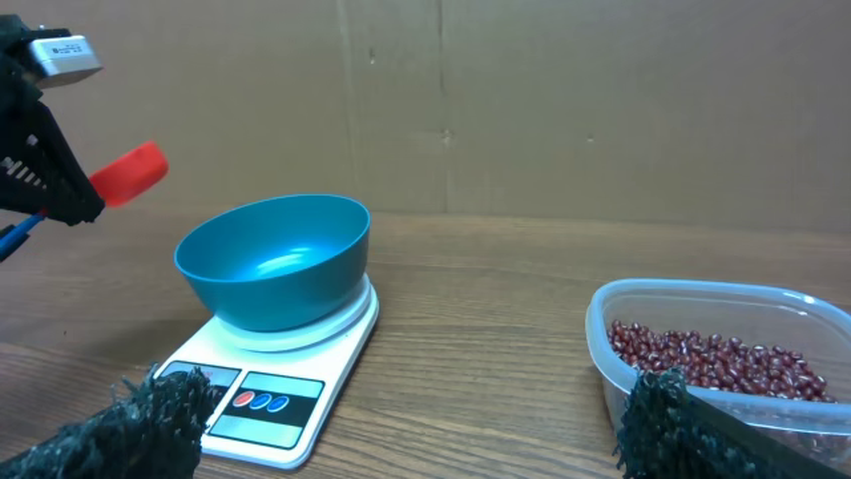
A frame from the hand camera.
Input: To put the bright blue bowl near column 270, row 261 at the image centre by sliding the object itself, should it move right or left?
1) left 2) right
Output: 2
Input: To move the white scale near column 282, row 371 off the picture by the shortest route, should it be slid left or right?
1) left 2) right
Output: 1
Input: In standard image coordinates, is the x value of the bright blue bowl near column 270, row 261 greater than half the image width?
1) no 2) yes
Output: 1
